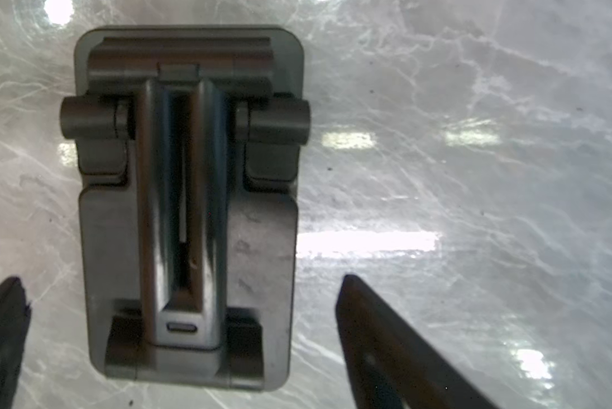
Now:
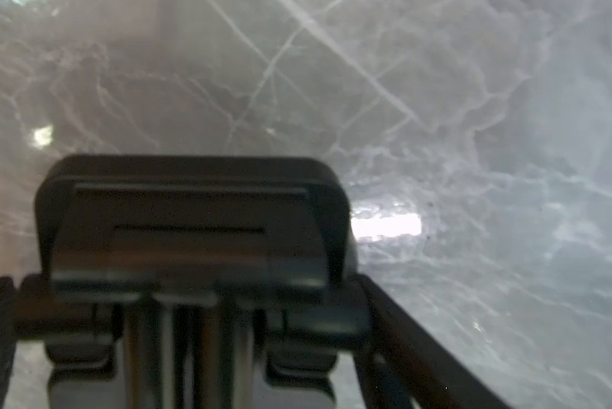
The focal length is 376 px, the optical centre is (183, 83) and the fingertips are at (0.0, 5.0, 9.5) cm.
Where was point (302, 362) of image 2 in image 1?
[269, 175]
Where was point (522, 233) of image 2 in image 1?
[447, 87]
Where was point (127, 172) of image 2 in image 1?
[140, 29]
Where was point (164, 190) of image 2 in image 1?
[166, 36]
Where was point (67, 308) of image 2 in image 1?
[96, 113]
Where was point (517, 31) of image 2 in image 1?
out of view
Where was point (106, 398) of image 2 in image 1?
[121, 205]
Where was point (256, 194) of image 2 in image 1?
[232, 39]
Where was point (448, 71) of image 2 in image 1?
out of view
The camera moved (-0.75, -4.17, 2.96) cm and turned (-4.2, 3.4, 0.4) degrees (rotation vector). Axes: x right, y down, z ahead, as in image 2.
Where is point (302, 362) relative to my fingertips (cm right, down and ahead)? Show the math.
Match in image 1: (269, 175)
Lens distortion: small
With the camera's turn undone = (269, 175) rotated by (4.2, -3.4, -0.4) degrees = (245, 145)
Shift in y = 145 - 362 = -217 px
Pixels from centre = 145 - 83 = 62 px
Depth = (focal length · move down - pixels from centre · move ahead) / shift = (376 · (-4.17) - 62 · 2.96) / (-217) = (-1567.92 - 183.52) / (-217) = -1751.44 / (-217) = 8.1 cm
Right of the camera ≈ 2.6 cm
Down from the camera ≈ 5.6 cm
From the fingertips = (right, down, depth) - fingertips = (2.6, 5.6, 8.1) - (0.0, 5.0, 9.5) = (2.6, 0.6, -1.4) cm
Between the fingers? maybe
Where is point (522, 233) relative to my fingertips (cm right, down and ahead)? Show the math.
Match in image 1: (447, 87)
Lens distortion: small
With the camera's turn undone = (447, 87) rotated by (4.2, -3.4, -0.4) degrees = (415, 58)
Shift in y = 58 - 233 = -175 px
Pixels from centre = 58 - 83 = -25 px
Depth = (focal length · move down - pixels from centre · move ahead) / shift = (376 · (-4.17) - (-25) · 2.96) / (-175) = (-1567.92 - (-74)) / (-175) = -1493.92 / (-175) = 8.5 cm
Right of the camera ≈ 7.7 cm
Down from the camera ≈ 3.2 cm
From the fingertips = (right, down, depth) - fingertips = (7.7, 3.2, 8.5) - (0.0, 5.0, 9.5) = (7.7, -1.8, -1.0) cm
Between the fingers? no
